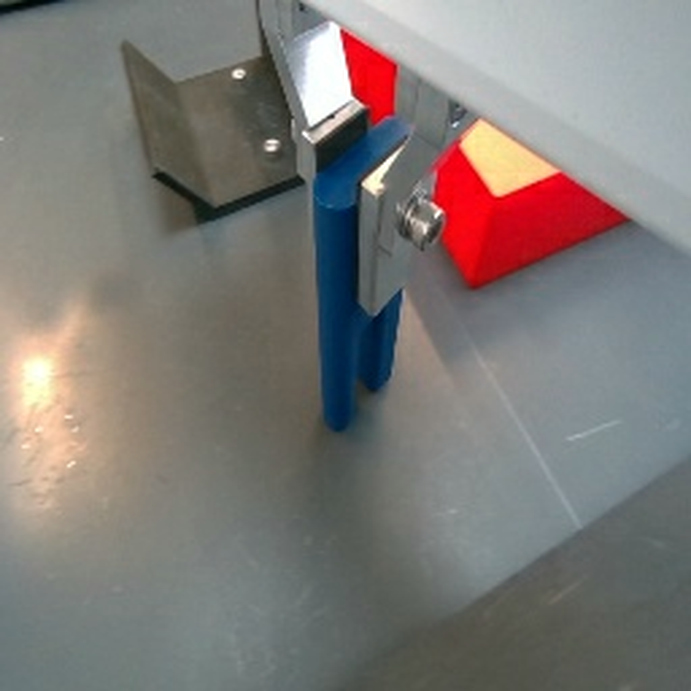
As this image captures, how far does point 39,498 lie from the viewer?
0.18 metres

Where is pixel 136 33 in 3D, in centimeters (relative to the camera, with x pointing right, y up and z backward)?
(-17.8, 20.7, -36.9)

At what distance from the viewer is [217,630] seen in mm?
160

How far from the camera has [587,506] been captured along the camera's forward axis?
17.9cm

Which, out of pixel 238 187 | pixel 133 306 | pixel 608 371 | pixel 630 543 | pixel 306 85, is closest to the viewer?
pixel 306 85

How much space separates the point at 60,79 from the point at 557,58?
0.40 m

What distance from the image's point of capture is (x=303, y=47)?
0.400ft

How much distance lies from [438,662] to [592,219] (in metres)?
0.20

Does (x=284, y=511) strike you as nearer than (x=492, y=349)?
Yes

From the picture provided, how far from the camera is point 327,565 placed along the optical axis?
0.17 m

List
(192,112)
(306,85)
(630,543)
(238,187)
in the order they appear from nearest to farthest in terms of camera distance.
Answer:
1. (306,85)
2. (630,543)
3. (238,187)
4. (192,112)

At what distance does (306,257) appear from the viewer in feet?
0.80

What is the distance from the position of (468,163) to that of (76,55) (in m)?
0.34

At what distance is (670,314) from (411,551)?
0.17 meters

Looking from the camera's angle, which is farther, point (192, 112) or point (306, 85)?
point (192, 112)

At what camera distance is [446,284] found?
235 millimetres

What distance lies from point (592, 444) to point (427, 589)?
0.09 metres

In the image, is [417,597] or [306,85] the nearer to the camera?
[306,85]

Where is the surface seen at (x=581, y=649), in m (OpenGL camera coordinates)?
(0.073, -0.069, -0.125)

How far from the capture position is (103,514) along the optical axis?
18.0 centimetres

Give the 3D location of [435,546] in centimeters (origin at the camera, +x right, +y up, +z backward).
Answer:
(4.0, -6.2, -17.2)

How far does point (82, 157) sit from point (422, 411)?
0.27 metres

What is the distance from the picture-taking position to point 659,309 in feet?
0.74
